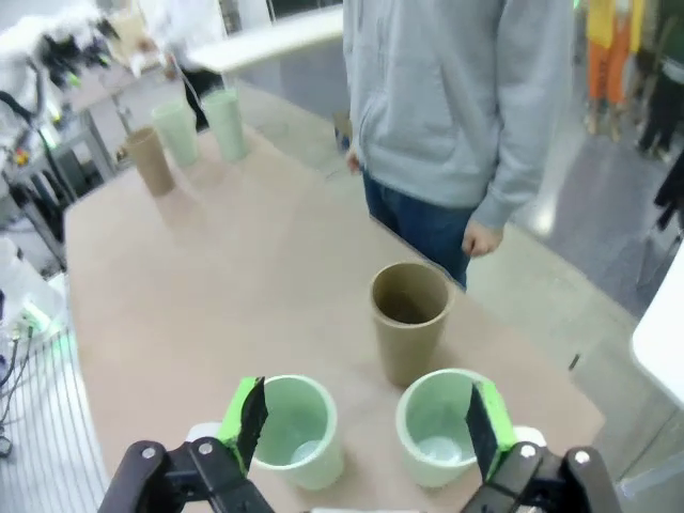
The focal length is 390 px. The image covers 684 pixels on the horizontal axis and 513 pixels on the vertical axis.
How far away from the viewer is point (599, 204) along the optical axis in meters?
1.94

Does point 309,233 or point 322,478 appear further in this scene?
point 309,233

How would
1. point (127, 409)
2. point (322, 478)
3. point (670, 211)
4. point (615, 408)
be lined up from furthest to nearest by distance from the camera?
point (670, 211) → point (615, 408) → point (127, 409) → point (322, 478)

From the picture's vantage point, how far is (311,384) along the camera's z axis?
0.33 m

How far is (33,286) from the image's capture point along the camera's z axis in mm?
769

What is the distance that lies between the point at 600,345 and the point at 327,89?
10.231 ft

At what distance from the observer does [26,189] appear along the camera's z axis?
1.85 meters

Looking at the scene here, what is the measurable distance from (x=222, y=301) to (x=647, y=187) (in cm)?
272.1

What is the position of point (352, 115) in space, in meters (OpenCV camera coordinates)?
(0.022, -0.323, 0.777)

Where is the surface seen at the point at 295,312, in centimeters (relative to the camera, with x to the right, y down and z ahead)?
(-7.2, 6.9, 59.4)

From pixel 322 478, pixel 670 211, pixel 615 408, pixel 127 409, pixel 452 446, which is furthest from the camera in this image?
pixel 670 211

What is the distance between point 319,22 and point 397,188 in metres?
1.78

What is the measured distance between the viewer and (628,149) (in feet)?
7.56

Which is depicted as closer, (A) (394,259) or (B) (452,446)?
(B) (452,446)

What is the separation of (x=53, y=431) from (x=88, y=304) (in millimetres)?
307

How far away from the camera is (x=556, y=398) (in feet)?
1.45

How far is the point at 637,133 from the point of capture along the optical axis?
2454 millimetres

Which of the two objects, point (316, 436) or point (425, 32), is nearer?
point (316, 436)

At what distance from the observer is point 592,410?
416 millimetres

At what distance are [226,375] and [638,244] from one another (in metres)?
2.19

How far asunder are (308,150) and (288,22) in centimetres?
92.3

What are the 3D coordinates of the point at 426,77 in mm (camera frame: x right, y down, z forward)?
(141, -317, 577)

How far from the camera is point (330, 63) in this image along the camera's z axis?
3878 mm
